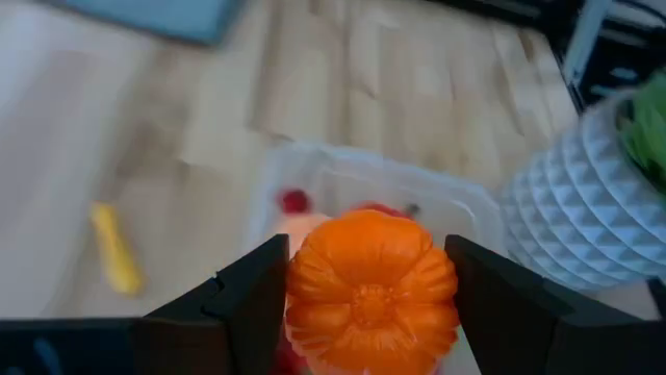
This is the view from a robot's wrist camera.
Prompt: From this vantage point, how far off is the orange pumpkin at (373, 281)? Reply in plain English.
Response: 8.9 cm.

